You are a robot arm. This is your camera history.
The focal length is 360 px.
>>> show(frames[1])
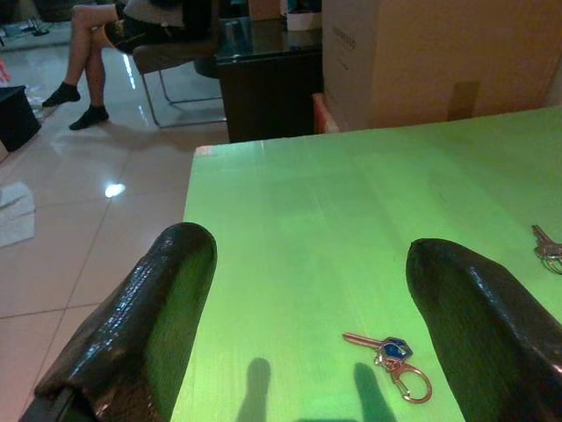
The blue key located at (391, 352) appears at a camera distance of 25.3 cm.
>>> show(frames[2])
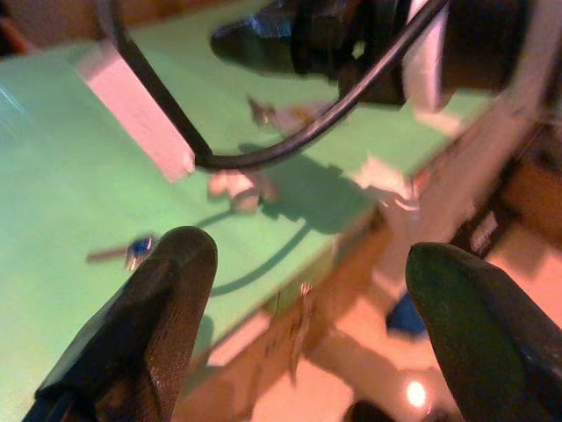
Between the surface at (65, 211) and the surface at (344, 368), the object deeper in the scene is the surface at (344, 368).
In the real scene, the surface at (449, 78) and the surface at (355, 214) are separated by 13.6 cm, point to point.
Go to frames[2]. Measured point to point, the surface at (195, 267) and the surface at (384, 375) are 88.1 cm apart.
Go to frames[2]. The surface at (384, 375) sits 84.0 cm from the camera.
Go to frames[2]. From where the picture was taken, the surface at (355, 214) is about 25.7 cm away.
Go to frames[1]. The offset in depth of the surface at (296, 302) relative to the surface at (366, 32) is -24.8 cm.
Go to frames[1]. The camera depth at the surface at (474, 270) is 7.6 cm.
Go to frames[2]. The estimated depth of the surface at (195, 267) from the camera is 8.5 cm.
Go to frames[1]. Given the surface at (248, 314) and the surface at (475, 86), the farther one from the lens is the surface at (475, 86).
